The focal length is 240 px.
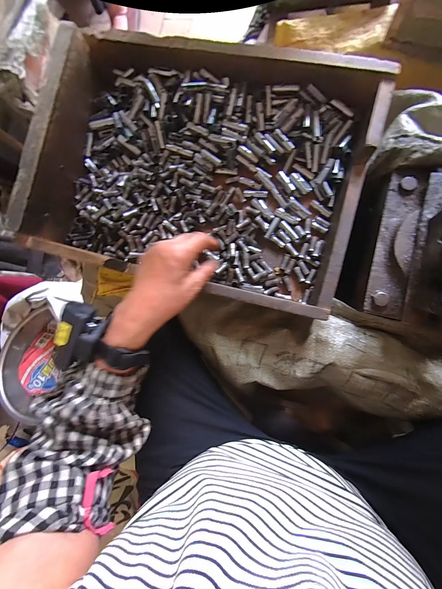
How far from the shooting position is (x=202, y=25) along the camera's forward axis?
90.5 centimetres

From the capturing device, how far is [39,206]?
1.137 ft

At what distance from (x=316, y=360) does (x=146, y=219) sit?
345 mm

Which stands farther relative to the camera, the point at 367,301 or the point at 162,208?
the point at 162,208

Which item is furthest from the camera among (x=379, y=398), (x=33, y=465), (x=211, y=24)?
(x=211, y=24)

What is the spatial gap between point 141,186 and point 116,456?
0.37 metres

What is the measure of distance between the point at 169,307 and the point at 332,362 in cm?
25.3

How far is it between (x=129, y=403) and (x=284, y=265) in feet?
0.98

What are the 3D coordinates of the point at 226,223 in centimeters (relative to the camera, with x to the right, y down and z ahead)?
(0.9, -11.6, 38.9)

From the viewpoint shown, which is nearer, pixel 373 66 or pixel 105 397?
pixel 105 397

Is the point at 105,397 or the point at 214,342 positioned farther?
the point at 214,342

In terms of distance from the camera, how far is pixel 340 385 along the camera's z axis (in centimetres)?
36.2

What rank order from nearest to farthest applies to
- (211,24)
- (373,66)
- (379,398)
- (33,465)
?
(33,465) → (373,66) → (379,398) → (211,24)

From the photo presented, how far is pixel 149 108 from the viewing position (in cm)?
37.1

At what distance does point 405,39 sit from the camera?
38.5 cm

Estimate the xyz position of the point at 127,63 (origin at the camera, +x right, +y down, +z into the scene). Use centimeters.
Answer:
(-14.6, -35.9, 37.2)

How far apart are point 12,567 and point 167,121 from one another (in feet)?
1.67

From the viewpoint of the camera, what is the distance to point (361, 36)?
1.345 feet

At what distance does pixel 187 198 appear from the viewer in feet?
1.28

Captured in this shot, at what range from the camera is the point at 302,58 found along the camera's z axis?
0.32 meters

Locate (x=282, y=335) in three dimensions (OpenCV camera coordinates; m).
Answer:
(0.099, 0.066, 0.383)

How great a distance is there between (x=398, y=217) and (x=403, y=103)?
173 millimetres

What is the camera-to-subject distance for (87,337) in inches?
9.65
